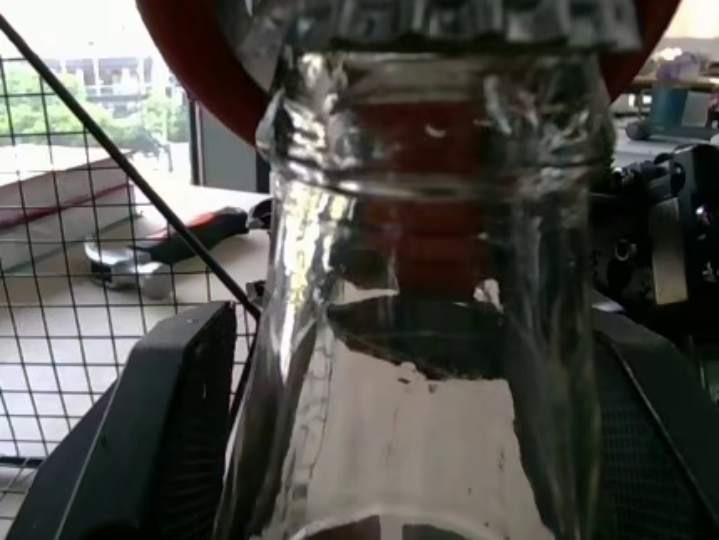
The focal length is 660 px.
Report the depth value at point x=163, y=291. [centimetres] approximately 42.2 centimetres
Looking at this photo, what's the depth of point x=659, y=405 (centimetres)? approximately 6.9 centimetres
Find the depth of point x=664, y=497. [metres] approximately 0.064 metres
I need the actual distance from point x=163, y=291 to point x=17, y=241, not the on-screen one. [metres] approximately 0.124 metres
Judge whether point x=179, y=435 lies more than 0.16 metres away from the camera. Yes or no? no
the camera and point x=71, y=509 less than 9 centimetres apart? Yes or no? yes
